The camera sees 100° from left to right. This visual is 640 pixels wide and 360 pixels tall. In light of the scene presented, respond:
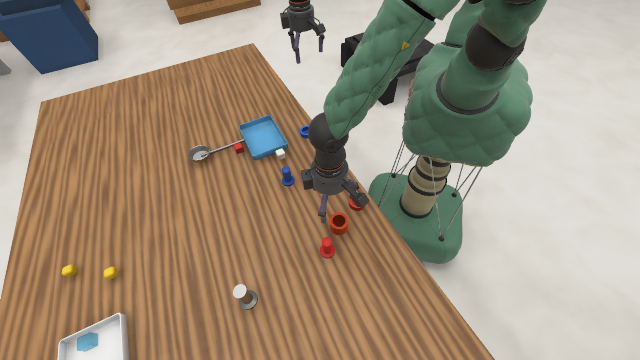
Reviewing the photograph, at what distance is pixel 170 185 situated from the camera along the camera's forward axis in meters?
0.891

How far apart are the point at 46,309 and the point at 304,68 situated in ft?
8.350

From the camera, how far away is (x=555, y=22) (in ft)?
10.034

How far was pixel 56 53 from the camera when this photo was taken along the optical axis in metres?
2.781

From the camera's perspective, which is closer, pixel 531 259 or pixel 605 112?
pixel 531 259

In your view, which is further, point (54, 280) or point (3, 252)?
point (3, 252)

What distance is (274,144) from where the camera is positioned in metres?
0.981

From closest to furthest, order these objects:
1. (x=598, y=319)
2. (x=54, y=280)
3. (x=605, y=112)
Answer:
(x=54, y=280) → (x=598, y=319) → (x=605, y=112)

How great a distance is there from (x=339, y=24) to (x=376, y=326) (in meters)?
3.440

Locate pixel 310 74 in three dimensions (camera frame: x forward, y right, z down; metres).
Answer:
(2.636, -0.093, -1.029)

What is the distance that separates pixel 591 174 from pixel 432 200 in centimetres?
135.2

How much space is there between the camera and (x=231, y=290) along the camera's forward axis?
68.1cm

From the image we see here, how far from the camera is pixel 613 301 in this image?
1.330m

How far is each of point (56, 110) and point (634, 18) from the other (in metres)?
5.255

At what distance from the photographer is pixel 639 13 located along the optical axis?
10.181ft

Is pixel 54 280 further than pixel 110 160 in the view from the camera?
No

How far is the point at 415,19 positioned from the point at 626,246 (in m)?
2.033

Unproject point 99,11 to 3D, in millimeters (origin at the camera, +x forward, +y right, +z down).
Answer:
(3809, -3108, -2375)

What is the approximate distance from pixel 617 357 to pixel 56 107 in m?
2.698

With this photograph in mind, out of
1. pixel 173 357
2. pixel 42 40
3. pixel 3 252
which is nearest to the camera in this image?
pixel 173 357

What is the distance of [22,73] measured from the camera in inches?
113.27

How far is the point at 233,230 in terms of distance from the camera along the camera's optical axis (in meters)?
0.782

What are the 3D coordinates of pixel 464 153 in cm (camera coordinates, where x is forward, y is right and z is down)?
(88.0, 47.1, -8.6)
